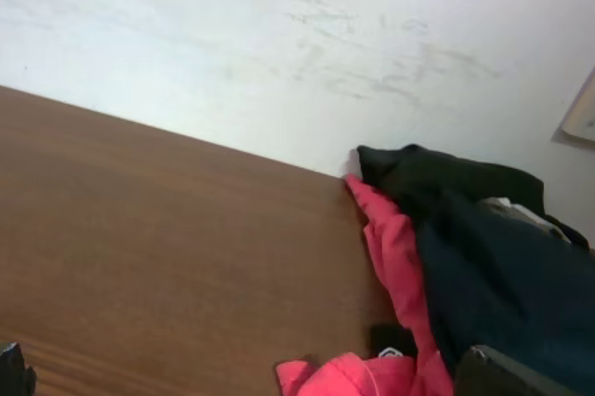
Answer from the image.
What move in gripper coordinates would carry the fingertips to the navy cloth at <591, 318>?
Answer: Right 24.0 centimeters, down 13.5 centimeters and forward 18.2 centimeters
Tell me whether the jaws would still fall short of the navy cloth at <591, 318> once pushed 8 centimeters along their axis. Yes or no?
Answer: Yes
